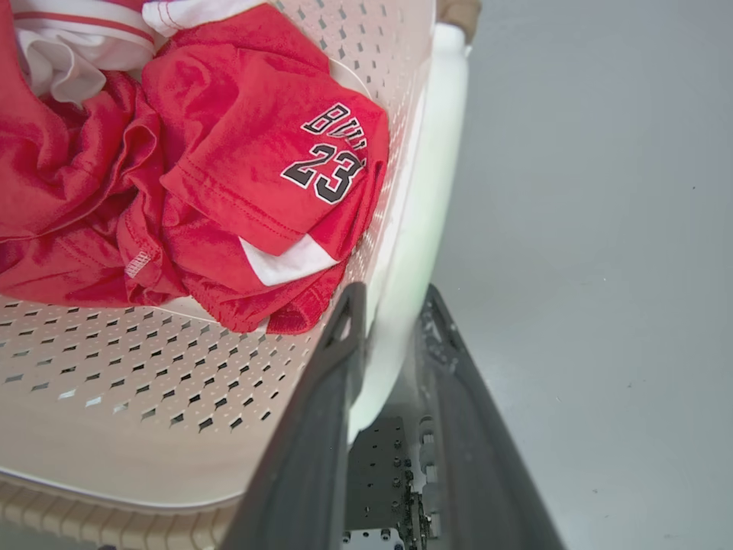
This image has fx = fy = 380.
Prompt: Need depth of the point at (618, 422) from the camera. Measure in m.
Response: 0.384 meters.

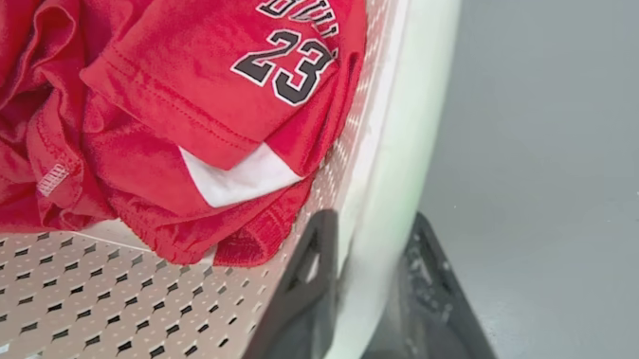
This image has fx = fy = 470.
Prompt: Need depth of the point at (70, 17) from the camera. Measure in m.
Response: 0.248 meters.

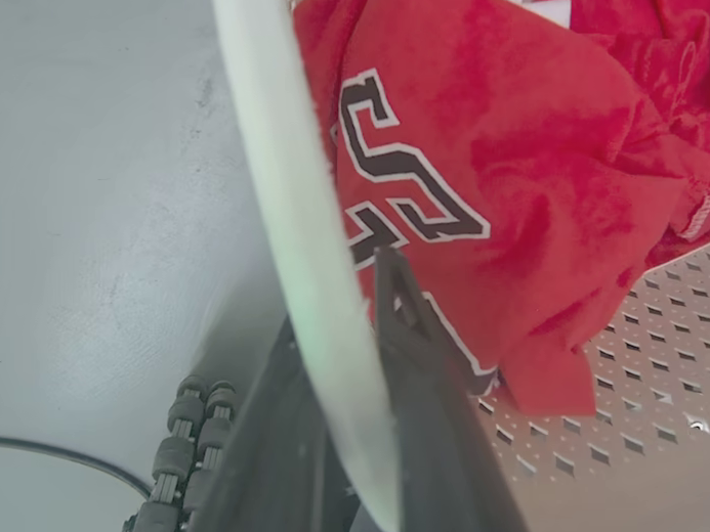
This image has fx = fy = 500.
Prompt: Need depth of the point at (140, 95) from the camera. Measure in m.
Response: 0.338 meters.

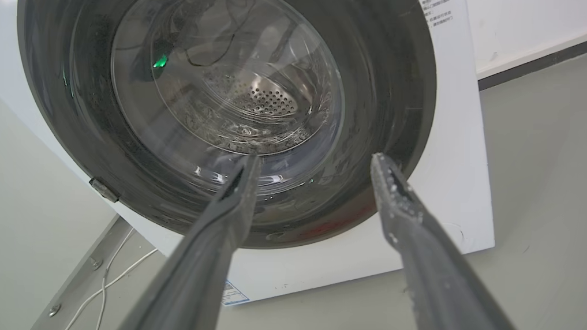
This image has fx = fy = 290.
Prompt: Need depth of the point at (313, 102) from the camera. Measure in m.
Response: 0.405 meters.

